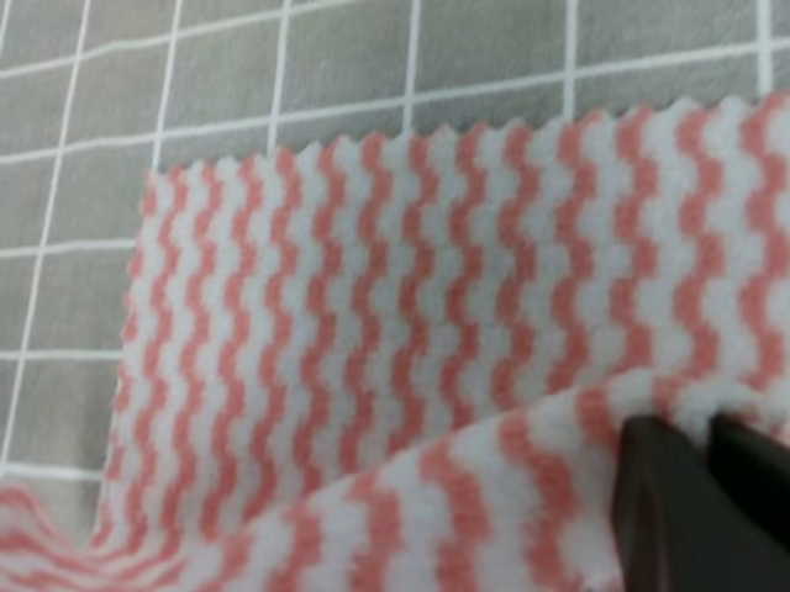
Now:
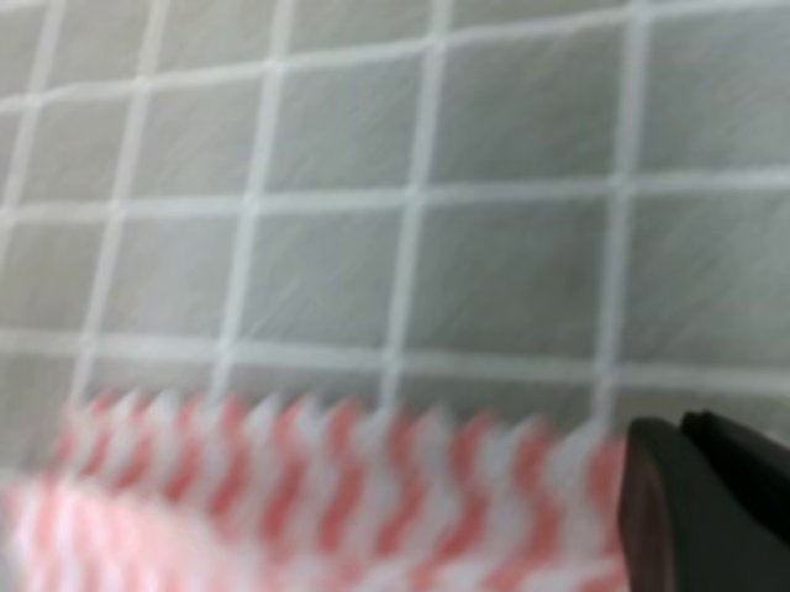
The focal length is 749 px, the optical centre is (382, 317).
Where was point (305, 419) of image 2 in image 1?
[340, 157]
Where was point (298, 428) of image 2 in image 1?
[335, 164]
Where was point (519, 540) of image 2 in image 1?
[506, 203]
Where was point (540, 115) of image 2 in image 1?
out of view
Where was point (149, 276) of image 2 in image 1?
[207, 80]
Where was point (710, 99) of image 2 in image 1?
out of view
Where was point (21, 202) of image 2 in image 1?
[94, 45]
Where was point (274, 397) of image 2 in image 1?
[315, 147]
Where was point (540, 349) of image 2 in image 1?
[518, 73]
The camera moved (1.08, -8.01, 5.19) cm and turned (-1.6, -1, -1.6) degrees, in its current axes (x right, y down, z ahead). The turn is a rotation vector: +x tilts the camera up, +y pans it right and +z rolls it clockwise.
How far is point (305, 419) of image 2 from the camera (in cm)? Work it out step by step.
Same point in image 1: (340, 157)
Lens distortion: small
Corrected for the turn = (340, 157) rotated by (1.6, 1, 1.6) degrees = (358, 134)
Shift in y = 134 − 419 = -285 px
Pixels from centre = 134 − 317 = -183 px
Depth = (focal length × move down − pixels from centre × move ahead) / shift = (749 × (-8.01) − (-183) × 5.19) / (-285) = (-5999.49 − (-949.77)) / (-285) = -5049.72 / (-285) = 17.7 cm
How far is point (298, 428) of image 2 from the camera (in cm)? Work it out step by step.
Same point in image 1: (335, 164)
Lens distortion: small
Corrected for the turn = (335, 164) rotated by (1.6, 1, 1.6) degrees = (352, 141)
Shift in y = 141 − 428 = -287 px
Pixels from centre = 141 − 317 = -176 px
Depth = (focal length × move down − pixels from centre × move ahead) / shift = (749 × (-8.01) − (-176) × 5.19) / (-287) = (-5999.49 − (-913.44)) / (-287) = -5086.05 / (-287) = 17.7 cm
